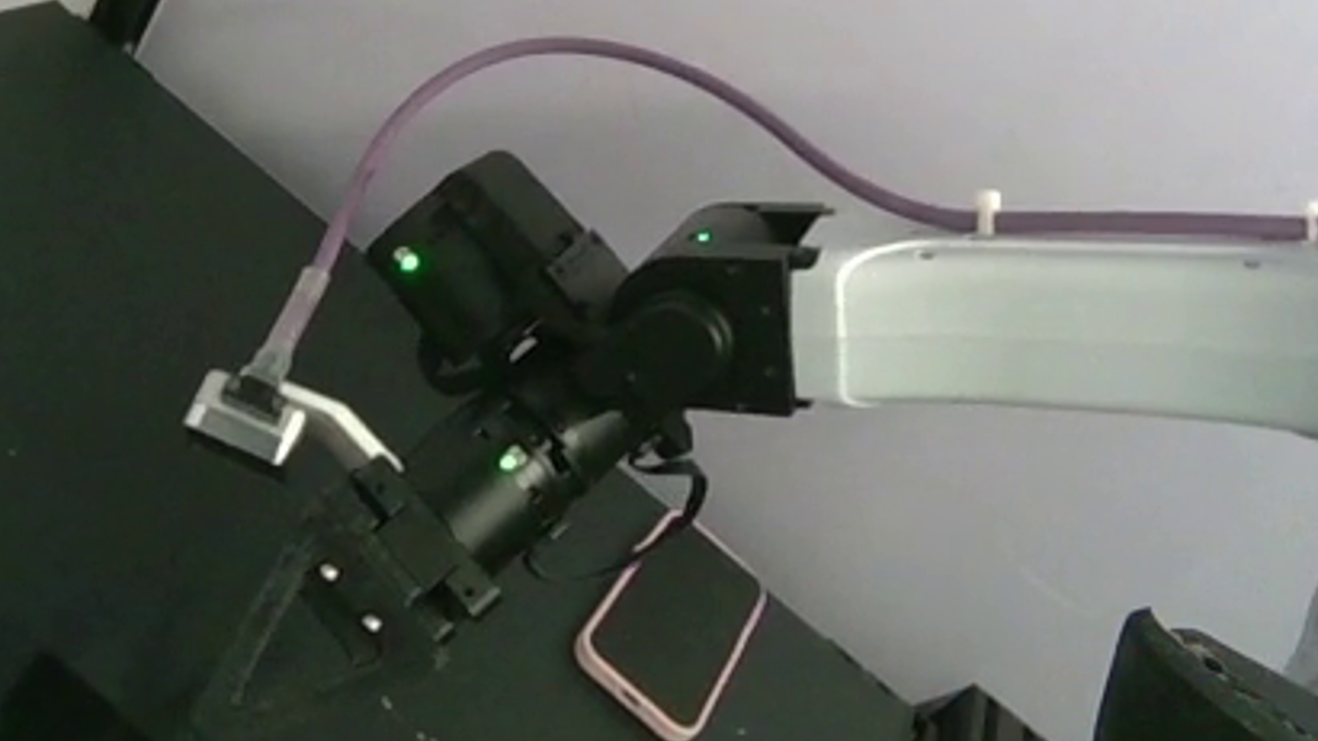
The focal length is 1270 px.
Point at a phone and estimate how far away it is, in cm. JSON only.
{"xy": [665, 633], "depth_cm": 67.5}
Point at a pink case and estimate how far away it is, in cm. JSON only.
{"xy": [594, 665], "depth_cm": 63.5}
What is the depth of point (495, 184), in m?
0.465
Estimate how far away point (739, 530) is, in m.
0.834
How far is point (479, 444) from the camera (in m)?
0.451
